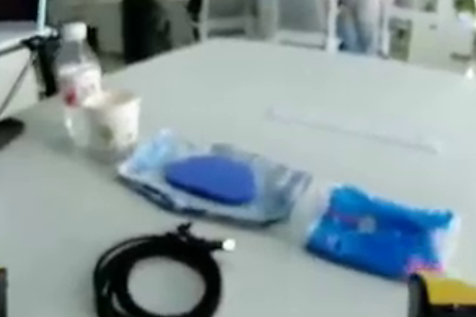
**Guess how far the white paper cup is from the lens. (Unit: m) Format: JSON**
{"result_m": 0.418}

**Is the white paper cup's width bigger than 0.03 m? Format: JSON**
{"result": true}

